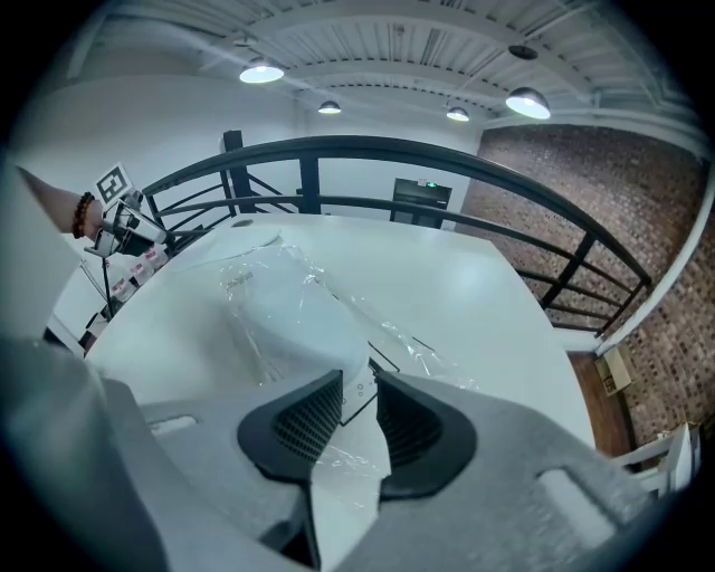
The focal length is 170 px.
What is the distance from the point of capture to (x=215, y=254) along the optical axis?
0.966ft

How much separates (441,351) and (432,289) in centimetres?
10.3

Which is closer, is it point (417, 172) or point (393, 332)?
point (393, 332)

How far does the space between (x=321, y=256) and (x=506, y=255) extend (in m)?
4.081

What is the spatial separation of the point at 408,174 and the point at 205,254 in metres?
5.664

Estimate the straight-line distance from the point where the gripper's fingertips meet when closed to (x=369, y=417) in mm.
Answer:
62

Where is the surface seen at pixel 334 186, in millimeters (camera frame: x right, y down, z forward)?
(-667, -2871, 4389)

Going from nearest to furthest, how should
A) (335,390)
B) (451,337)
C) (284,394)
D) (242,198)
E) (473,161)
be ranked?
1. (284,394)
2. (335,390)
3. (451,337)
4. (473,161)
5. (242,198)

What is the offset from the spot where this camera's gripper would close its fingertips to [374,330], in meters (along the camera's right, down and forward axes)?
(0.026, -0.003, 0.083)

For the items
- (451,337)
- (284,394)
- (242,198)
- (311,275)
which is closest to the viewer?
(284,394)

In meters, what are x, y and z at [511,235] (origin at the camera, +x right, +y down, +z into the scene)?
(0.646, -0.217, 0.554)

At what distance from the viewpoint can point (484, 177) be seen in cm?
45.0

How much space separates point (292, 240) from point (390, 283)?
0.738 ft

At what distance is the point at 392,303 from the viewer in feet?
0.728

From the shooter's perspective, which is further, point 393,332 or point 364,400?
point 393,332

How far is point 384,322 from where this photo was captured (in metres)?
0.198

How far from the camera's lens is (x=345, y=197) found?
0.625 m

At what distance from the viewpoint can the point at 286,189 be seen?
378.3cm

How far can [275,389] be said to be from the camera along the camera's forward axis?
74 millimetres

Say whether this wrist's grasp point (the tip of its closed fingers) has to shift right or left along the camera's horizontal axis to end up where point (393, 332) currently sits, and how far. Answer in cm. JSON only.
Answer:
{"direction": "right", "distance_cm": 4.8}

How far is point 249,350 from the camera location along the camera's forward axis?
157 mm

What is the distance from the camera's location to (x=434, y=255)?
32.0 centimetres

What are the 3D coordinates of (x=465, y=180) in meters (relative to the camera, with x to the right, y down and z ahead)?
(3.412, -3.381, 4.332)

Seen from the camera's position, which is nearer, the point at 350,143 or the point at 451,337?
the point at 451,337

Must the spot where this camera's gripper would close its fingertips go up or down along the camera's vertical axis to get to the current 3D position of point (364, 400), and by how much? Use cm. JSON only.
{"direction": "down", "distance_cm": 4.7}

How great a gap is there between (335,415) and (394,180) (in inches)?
228.73

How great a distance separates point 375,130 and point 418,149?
4.831 metres
